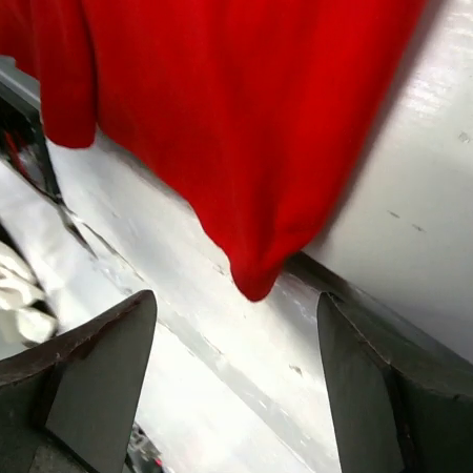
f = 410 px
Question: Is 9 inches more than the distance from the fingertips to the metal rail seen at <221, 347>? True or false?
Answer: True.

Question: am I lined up on the red shirt seen at <252, 126> to within 1 inch
True or false?
Answer: False.

Question: How far forward must the end effector still travel before its fingertips draw level with the red shirt seen at <252, 126>? Use a full sentence.
Answer: The approach depth from the fingertips to the red shirt seen at <252, 126> is about 1.2 inches.

